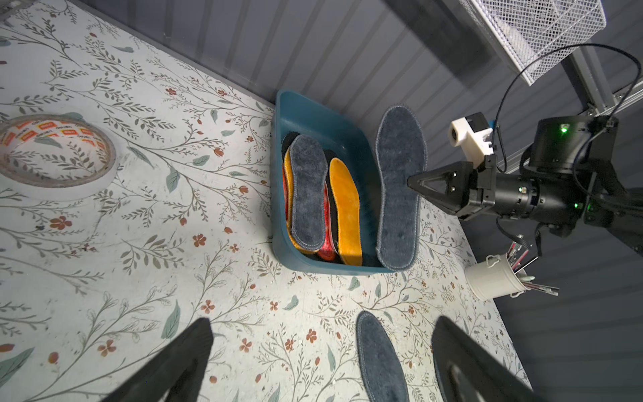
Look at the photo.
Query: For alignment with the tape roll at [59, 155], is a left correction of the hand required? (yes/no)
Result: yes
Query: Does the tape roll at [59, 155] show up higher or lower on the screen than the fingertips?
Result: higher
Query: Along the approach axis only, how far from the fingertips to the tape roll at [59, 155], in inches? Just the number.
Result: 7.3
